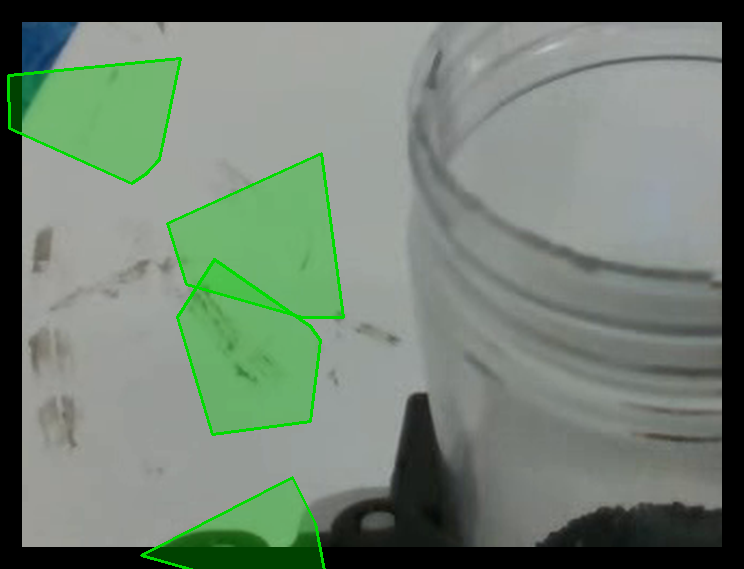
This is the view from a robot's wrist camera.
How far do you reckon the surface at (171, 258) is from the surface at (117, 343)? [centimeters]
4.1 cm
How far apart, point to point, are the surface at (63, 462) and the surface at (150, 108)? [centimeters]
17.5 cm
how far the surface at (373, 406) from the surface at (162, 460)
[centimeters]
6.1 cm
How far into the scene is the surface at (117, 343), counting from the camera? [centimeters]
40.4 cm
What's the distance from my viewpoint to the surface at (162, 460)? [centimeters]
36.6 cm
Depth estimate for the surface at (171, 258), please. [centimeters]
43.3 cm
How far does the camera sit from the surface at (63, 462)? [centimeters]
37.0 cm
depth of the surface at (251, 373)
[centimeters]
38.8 cm
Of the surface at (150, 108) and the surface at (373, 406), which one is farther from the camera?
the surface at (150, 108)
